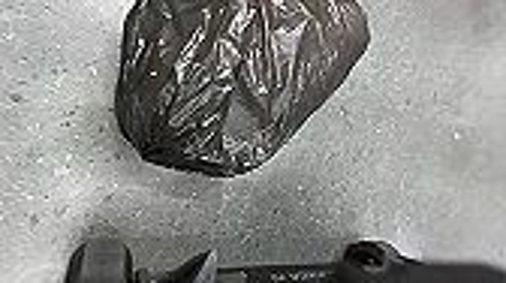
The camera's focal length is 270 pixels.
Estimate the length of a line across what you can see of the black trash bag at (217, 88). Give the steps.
Real size ≈ 29.7 cm
Edge pixels: (118, 88), (335, 88)
Apparent size = 335 − 118 = 217 px
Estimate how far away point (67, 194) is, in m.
0.42
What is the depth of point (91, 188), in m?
0.43
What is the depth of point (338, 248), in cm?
69.0
